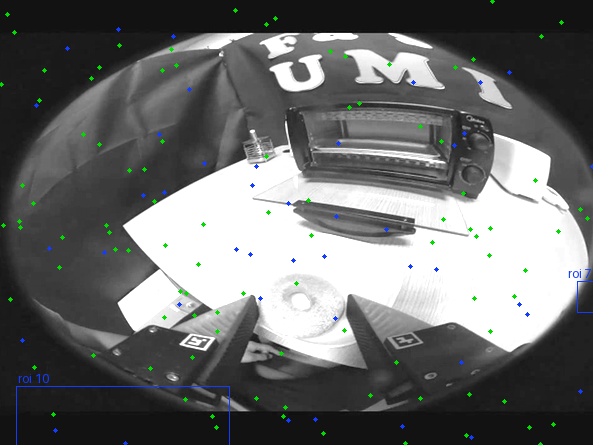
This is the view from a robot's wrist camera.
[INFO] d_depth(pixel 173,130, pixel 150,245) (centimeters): 39.6
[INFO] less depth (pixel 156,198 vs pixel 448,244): pixel 448,244
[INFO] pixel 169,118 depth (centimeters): 71.1
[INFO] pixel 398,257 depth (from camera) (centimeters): 20.4
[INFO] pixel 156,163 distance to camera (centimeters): 76.2
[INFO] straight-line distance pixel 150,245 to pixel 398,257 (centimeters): 47.4
